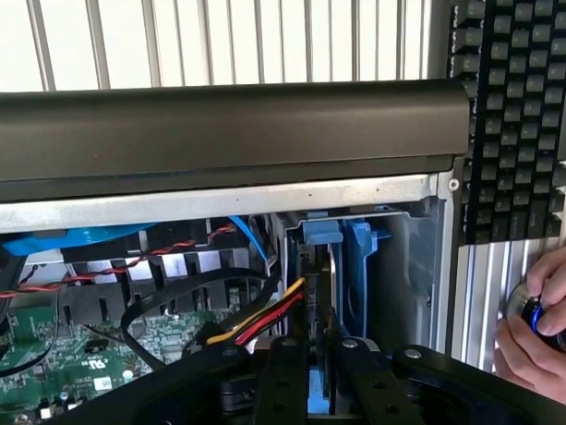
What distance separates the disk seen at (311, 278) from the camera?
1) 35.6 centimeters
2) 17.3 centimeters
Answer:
2) 17.3 centimeters
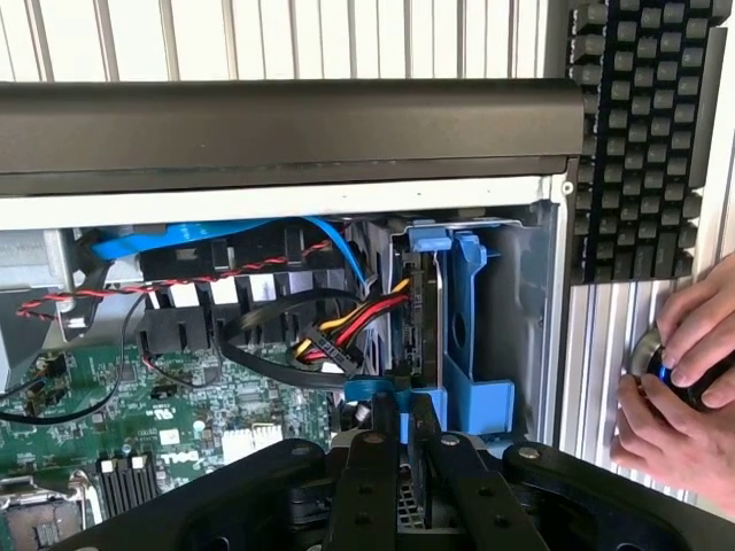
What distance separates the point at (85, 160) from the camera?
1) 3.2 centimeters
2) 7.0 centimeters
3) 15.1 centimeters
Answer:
3) 15.1 centimeters
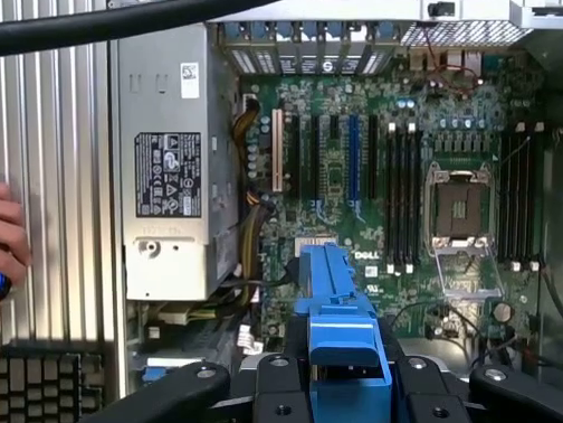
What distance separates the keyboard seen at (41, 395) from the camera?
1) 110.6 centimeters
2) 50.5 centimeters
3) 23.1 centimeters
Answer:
2) 50.5 centimeters
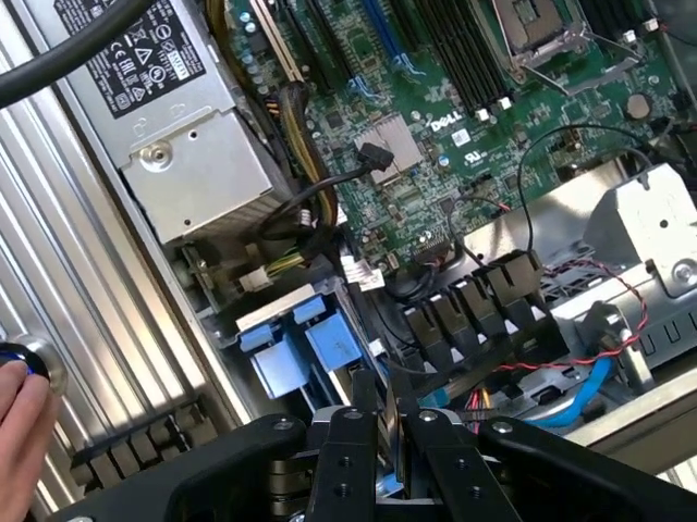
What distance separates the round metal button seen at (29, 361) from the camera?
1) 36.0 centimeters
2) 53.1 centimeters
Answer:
1) 36.0 centimeters
